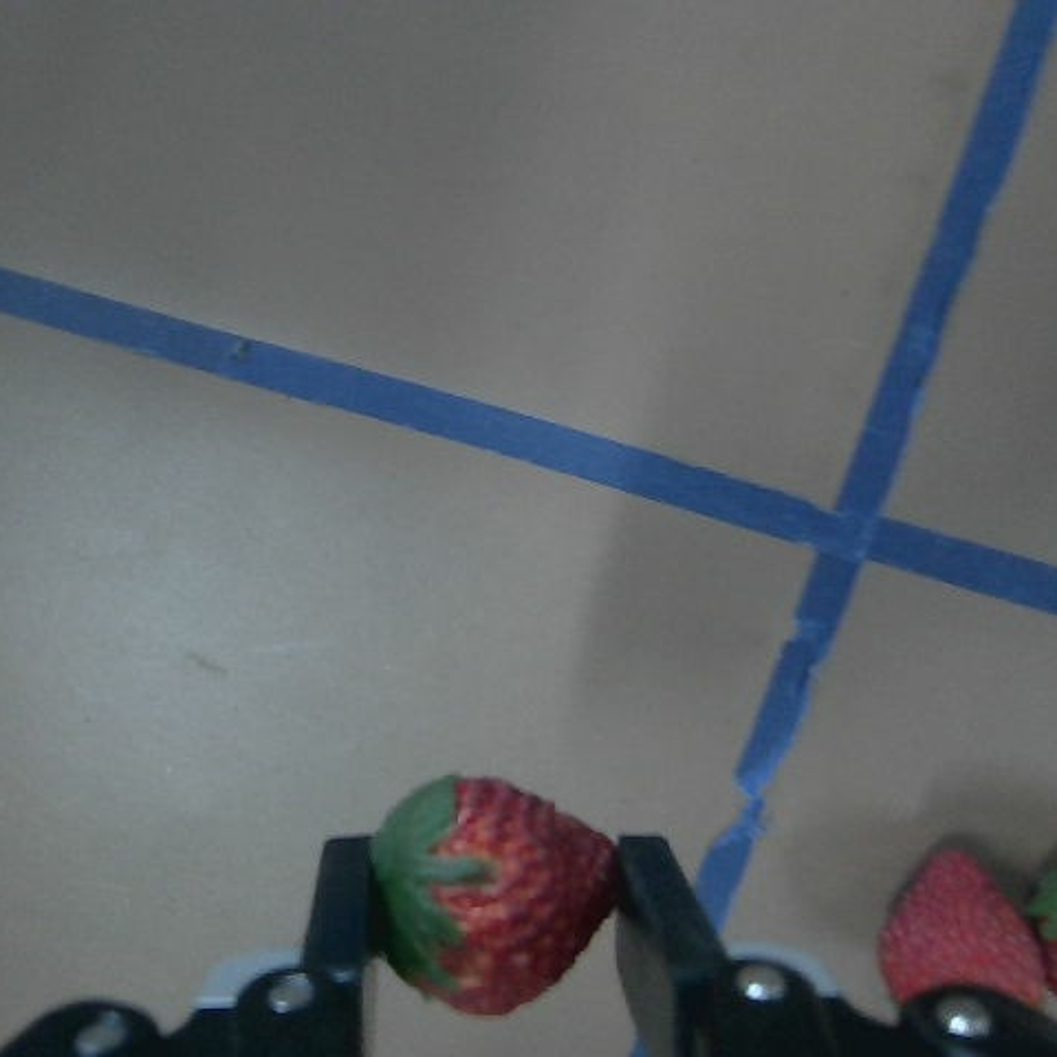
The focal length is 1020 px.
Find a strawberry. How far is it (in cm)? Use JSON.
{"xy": [498, 886], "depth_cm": 13.2}
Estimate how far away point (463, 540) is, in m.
0.23
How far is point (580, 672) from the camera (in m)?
0.23
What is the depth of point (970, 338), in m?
0.21
